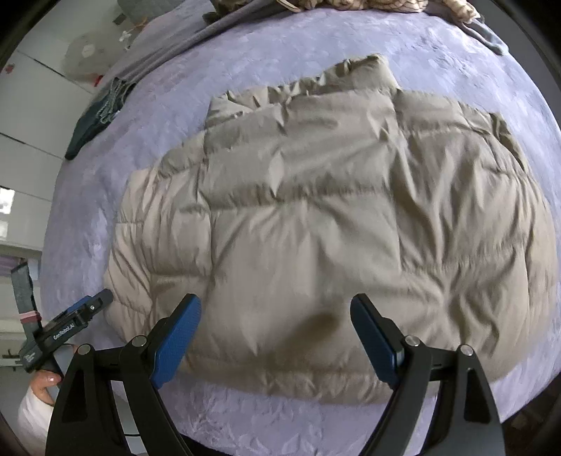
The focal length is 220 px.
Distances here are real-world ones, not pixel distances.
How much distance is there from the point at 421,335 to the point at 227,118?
0.894 ft

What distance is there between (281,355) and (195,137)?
216mm

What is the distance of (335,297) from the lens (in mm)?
124

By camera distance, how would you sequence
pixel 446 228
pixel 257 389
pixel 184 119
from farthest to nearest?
pixel 184 119, pixel 257 389, pixel 446 228

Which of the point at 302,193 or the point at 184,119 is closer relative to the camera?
the point at 302,193

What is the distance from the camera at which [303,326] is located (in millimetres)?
126

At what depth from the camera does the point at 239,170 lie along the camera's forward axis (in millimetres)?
157

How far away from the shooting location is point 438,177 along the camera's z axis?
114 mm

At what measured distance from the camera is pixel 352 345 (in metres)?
0.115

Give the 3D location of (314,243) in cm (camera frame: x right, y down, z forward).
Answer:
(2.4, 0.2, 13.2)

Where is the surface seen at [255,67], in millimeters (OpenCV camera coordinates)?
(-33, -295, 284)

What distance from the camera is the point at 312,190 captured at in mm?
138

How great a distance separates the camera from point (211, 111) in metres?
0.232

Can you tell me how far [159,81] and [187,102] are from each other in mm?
231

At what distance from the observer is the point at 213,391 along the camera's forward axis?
0.625 ft

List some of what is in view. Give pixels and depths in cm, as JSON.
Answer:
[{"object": "beige quilted jacket", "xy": [315, 218], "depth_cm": 13.4}]

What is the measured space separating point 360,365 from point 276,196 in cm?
12.4

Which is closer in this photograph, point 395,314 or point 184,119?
point 395,314
